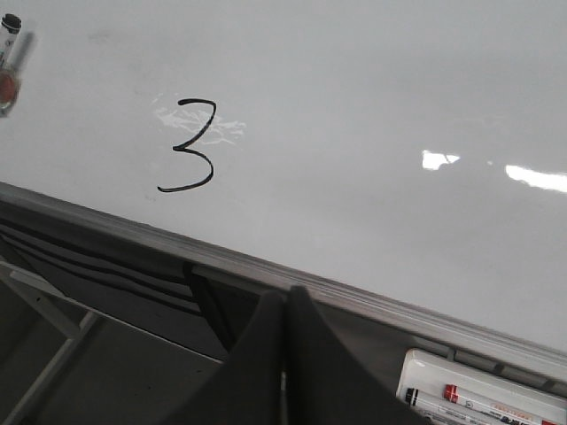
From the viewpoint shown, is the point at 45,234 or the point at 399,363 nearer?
the point at 399,363

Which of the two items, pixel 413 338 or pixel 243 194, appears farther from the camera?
pixel 243 194

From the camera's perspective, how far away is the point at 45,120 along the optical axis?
1.370 ft

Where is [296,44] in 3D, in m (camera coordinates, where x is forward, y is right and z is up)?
(0.299, 0.006, 0.109)

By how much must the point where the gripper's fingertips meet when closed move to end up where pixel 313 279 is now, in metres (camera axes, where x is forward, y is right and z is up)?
(0.214, 0.019, -0.026)

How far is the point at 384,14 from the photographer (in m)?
0.27

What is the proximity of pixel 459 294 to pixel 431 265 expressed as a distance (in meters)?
0.03

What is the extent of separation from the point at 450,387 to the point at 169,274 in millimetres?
325

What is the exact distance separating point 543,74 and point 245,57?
0.628 ft

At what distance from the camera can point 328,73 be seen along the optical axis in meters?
0.29

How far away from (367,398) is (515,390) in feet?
1.31

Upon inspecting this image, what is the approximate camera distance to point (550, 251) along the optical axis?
263mm

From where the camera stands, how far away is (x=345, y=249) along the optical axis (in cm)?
31.7

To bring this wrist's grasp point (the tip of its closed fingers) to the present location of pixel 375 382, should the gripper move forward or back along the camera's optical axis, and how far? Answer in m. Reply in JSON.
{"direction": "back", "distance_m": 0.044}

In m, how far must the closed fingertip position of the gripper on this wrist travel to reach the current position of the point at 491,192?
0.20

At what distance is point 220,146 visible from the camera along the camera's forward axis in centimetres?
34.4

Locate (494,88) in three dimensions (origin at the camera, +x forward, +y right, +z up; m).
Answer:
(0.256, 0.121, 0.067)

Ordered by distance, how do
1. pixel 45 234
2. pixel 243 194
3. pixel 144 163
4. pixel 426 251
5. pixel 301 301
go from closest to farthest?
pixel 301 301 < pixel 426 251 < pixel 243 194 < pixel 144 163 < pixel 45 234

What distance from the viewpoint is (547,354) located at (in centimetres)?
27.3

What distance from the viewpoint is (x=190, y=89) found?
346 millimetres

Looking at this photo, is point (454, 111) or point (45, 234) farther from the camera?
point (45, 234)

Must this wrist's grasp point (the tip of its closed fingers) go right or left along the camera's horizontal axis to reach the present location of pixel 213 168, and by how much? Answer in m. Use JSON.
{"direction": "left", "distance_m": 0.061}

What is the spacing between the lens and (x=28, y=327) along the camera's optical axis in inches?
51.44

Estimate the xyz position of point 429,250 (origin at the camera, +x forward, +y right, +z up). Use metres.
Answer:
(0.292, 0.095, -0.031)

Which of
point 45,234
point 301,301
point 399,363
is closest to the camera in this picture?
point 301,301

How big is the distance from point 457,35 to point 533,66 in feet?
0.15

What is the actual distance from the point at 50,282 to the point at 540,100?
0.83m
